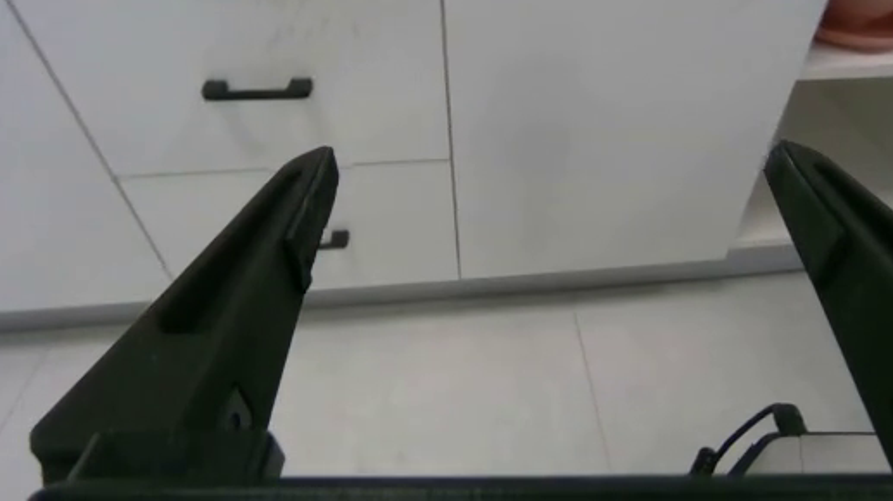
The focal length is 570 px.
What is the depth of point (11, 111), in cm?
55.7
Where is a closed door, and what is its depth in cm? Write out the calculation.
Location: (622, 52)
Opposite edges: (449, 78), (795, 78)
Span in pixels = 795 - 449 = 346 px
True span ≈ 36.4 cm
Distance from the camera = focal length × true span / span in pixels = 570 × 36.4 / 346 = 60.0 cm
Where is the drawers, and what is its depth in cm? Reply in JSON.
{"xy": [261, 52], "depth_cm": 53.4}
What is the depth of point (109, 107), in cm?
56.0
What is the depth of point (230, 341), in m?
0.08
